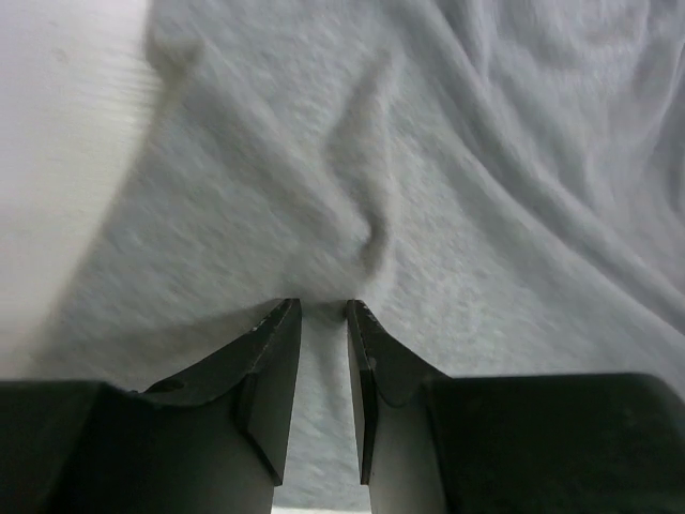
<question>which one closer to camera, the spot at pixel column 135, row 149 or the spot at pixel column 390, row 290?</question>
<answer>The spot at pixel column 135, row 149</answer>
<question>Can you tell me which is farther away, the spot at pixel column 640, row 314 or the spot at pixel column 308, row 212?</question>
<answer>The spot at pixel column 640, row 314</answer>
<question>Does the spot at pixel column 547, row 380 lie farther from the camera than the spot at pixel column 639, row 130? (yes/no)</question>
<answer>No</answer>
<question>Range to the spot at pixel column 43, row 319 in cm?</question>
<answer>11 cm</answer>
<question>what's the real distance the spot at pixel column 640, row 314 to the spot at pixel column 135, row 149
Answer in cm.</question>
<answer>25 cm</answer>
